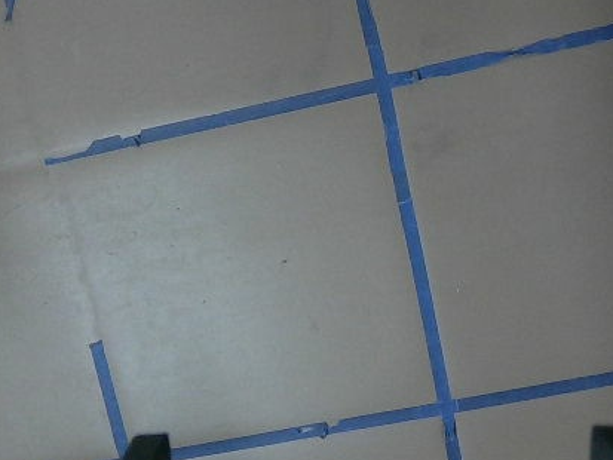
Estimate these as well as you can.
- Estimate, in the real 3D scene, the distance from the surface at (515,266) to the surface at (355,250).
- The straight-line distance between the surface at (515,266) and the surface at (355,250) is 11.4 cm.
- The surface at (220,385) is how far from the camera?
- The distance from the camera to the surface at (220,385) is 52.2 cm.
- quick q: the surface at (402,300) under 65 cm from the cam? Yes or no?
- Yes
